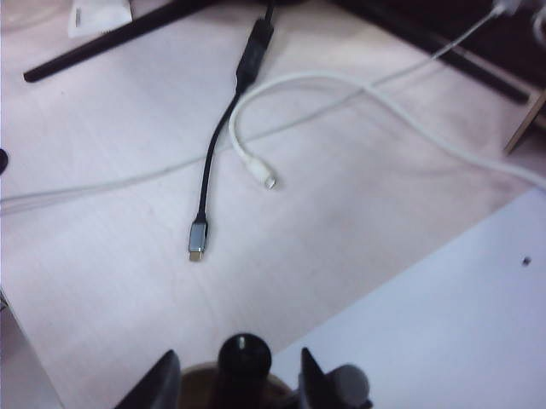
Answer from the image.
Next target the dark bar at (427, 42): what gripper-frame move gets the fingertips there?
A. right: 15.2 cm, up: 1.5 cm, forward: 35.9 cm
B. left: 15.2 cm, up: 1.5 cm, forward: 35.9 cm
A
